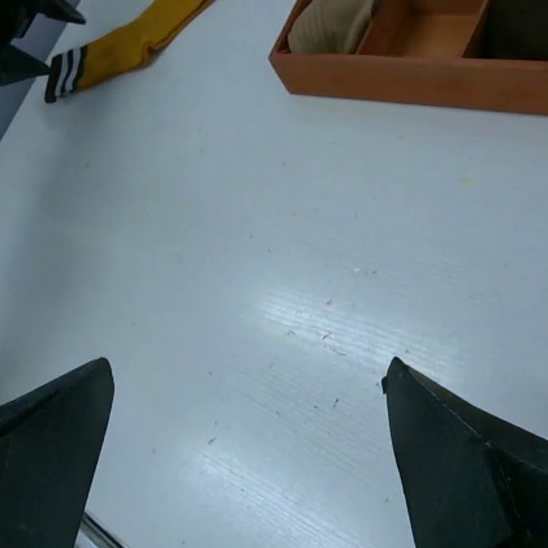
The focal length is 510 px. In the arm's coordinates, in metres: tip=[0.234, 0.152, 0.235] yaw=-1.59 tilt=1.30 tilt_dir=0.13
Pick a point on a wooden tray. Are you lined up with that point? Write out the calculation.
Wooden tray: pixel (421, 46)
Where the gripper would land, going straight down: (427, 454)
Gap right in the picture ≈ 0.036 m
Gap up in the picture ≈ 0.338 m
Picture right, in the arm's axes = (cos(yaw), sin(yaw)) = (cos(-1.59), sin(-1.59)) = (-0.019, -1.000)
Picture up, in the arm's axes = (-sin(yaw), cos(yaw)) = (1.000, -0.019)
Move = gap right × picture right + gap up × picture up = 0.036 × (-0.019, -1.000) + 0.338 × (1.000, -0.019) = (0.337, -0.042) m
Goal = tip + move = (0.234, 0.152) + (0.337, -0.042) = (0.571, 0.110) m
Distance to move = √(0.337² + (-0.042)²) = 0.340 m
Lined up (within 0.02 m)? 0.340 ≥ 0.02, so no
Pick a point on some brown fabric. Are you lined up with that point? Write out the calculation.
Brown fabric: pixel (331, 26)
Where the gripper would land, going straight down: (427, 454)
Gap right in the picture ≈ -0.027 m
Gap up in the picture ≈ 0.346 m
Picture right, in the arm's axes = (cos(yaw), sin(yaw)) = (cos(-1.59), sin(-1.59)) = (-0.019, -1.000)
Picture up, in the arm's axes = (-sin(yaw), cos(yaw)) = (1.000, -0.019)
Move = gap right × picture right + gap up × picture up = -0.027 × (-0.019, -1.000) + 0.346 × (1.000, -0.019) = (0.347, 0.020) m
Goal = tip + move = (0.234, 0.152) + (0.347, 0.020) = (0.581, 0.172) m
Distance to move = √(0.347² + 0.020²) = 0.348 m
Lined up (within 0.02 m)? 0.348 ≥ 0.02, so no
